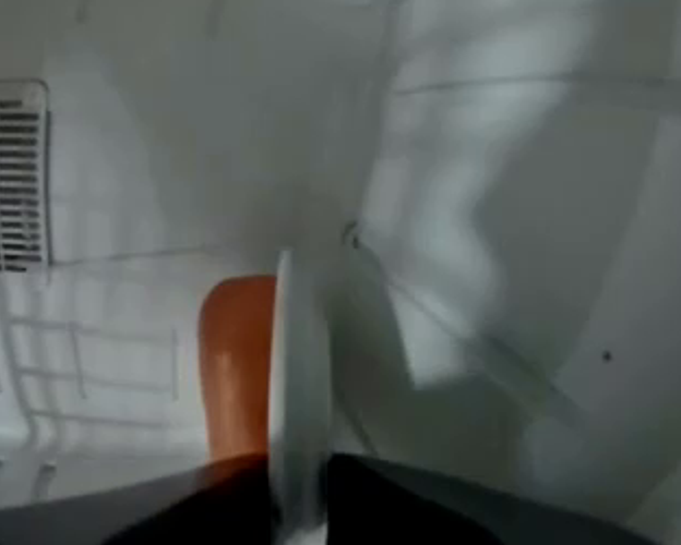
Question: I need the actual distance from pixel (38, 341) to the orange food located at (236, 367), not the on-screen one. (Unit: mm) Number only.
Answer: 130

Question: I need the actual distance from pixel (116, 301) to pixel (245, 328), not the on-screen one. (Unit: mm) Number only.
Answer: 87

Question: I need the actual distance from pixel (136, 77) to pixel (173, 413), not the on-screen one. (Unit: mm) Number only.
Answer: 191

